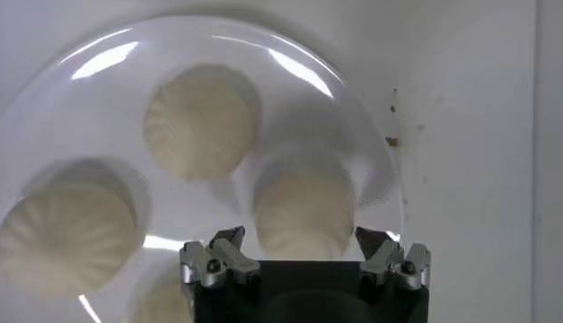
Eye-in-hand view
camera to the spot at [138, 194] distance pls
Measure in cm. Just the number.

23

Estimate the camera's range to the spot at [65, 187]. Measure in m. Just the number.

0.21

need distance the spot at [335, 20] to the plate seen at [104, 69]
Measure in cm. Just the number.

19

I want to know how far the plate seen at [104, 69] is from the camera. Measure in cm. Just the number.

21

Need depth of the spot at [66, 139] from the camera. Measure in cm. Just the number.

22

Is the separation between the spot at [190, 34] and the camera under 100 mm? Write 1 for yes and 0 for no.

0

